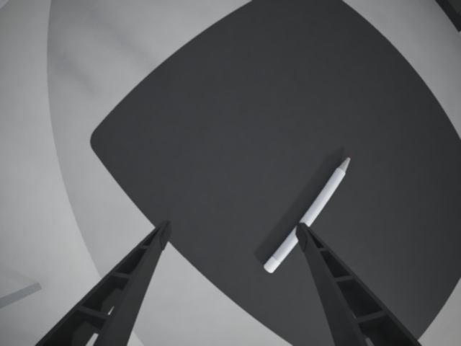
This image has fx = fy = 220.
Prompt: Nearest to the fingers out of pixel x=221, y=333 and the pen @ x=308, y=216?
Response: The pen @ x=308, y=216

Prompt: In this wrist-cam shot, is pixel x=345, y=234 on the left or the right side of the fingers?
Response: Right

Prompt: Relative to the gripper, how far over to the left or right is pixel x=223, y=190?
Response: Left 10 mm

